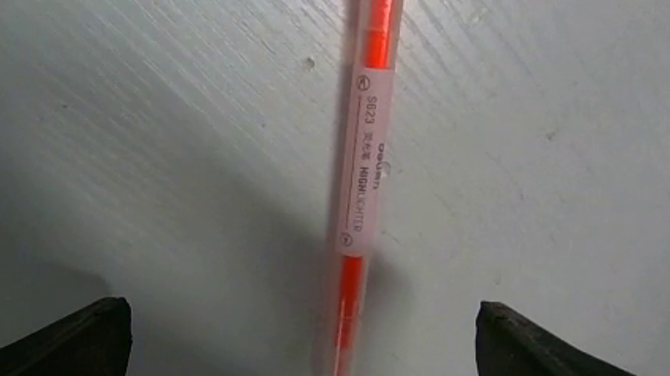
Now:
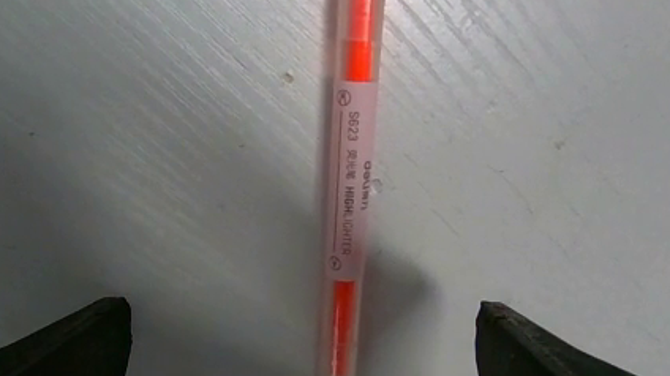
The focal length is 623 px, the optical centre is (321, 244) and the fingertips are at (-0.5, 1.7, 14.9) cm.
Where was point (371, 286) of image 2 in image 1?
[374, 263]
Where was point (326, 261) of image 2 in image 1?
[337, 238]
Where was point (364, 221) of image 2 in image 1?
[375, 201]
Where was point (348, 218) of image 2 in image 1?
[361, 197]
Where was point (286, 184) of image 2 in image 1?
[303, 164]
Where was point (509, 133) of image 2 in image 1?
[507, 123]
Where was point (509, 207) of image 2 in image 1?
[503, 193]
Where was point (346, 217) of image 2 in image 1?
[360, 195]
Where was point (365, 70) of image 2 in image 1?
[384, 58]
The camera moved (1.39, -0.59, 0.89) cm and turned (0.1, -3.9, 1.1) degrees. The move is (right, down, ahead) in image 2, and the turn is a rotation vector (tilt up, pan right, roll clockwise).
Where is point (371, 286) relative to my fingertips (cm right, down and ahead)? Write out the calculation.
In image 1: (374, 263)
Lens distortion: small
Corrected for the turn = (374, 263) rotated by (-0.1, 3.9, -1.1) degrees = (417, 263)
Disparity in x = 417 - 371 = 46 px
Pixels from centre = 417 - 321 = 96 px
Depth = (focal length * move right - pixels from centre * move ahead) / disparity = (623 * 1.39 - 96 * 0.89) / 46 = (865.97 - 85.44) / 46 = 780.53 / 46 = 17.0 cm
Right of the camera = (x - centre x) * depth / focal length = (371 - 321) * 17.0 / 623 = 1.4 cm
Down from the camera = (y - centre y) * depth / focal length = (286 - 244) * 17.0 / 623 = 1.1 cm
Offset = (right, down, depth) - fingertips = (1.4, 1.1, 17.0) - (-0.5, 1.7, 14.9) = (1.9, -0.6, 2.1) cm
Would closing now pinch that exact spot? no
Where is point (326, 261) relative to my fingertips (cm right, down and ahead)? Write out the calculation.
In image 1: (337, 238)
Lens distortion: small
Corrected for the turn = (337, 238) rotated by (-0.1, 3.9, -1.1) degrees = (379, 238)
Disparity in x = 379 - 326 = 53 px
Pixels from centre = 379 - 321 = 58 px
Depth = (focal length * move right - pixels from centre * move ahead) / disparity = (623 * 1.39 - 58 * 0.89) / 53 = (865.97 - 51.62) / 53 = 814.35 / 53 = 15.4 cm
Right of the camera = (x - centre x) * depth / focal length = (326 - 321) * 15.4 / 623 = 0.1 cm
Down from the camera = (y - centre y) * depth / focal length = (261 - 244) * 15.4 / 623 = 0.4 cm
Offset = (right, down, depth) - fingertips = (0.1, 0.4, 15.4) - (-0.5, 1.7, 14.9) = (0.6, -1.3, 0.5) cm
Would closing now pinch that exact spot? maybe
